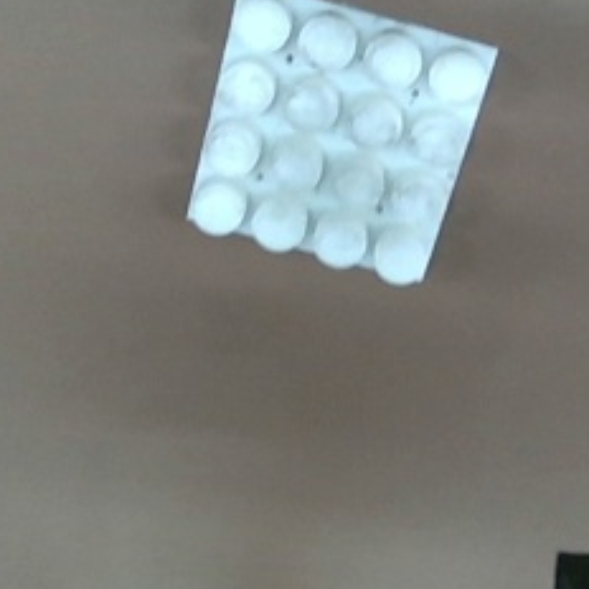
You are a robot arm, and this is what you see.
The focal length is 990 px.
Does a 5 cm opening suffice to grasp the white studded square plate across its width? -> No
What is the distance between the camera and the white studded square plate? -> ~48 cm
